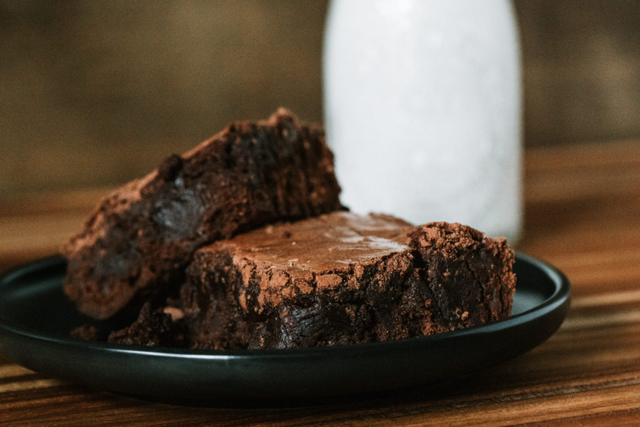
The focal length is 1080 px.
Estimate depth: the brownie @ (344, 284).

Somewhere near 27.1 cm.

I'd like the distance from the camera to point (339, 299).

27.2 cm.

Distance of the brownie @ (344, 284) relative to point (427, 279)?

~2.5 cm

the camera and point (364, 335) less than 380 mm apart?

Yes

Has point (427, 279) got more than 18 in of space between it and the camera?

No

